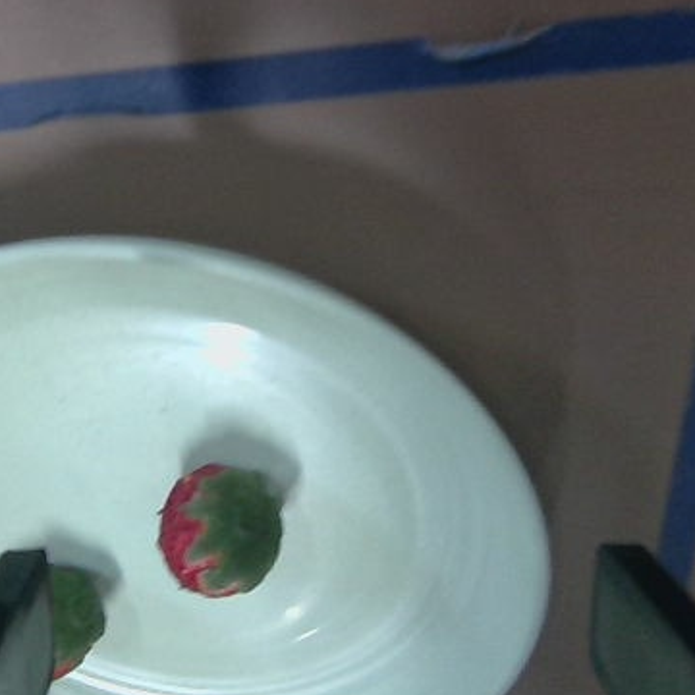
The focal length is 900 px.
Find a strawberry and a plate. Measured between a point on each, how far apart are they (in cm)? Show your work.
Strawberry: pixel (221, 533), depth ≈ 21.2 cm
Plate: pixel (22, 396), depth ≈ 22.5 cm
Offset in the image plane ≈ 5.9 cm
Depth offset = 22.5 - 21.2 = 1.3 cm
Straight-line distance = √(offset in the image plane² + depth offset²) = √(5.9² + 1.3²) = 6.0 cm
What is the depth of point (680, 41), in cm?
16.2
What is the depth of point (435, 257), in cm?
19.4
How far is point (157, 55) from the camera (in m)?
0.176
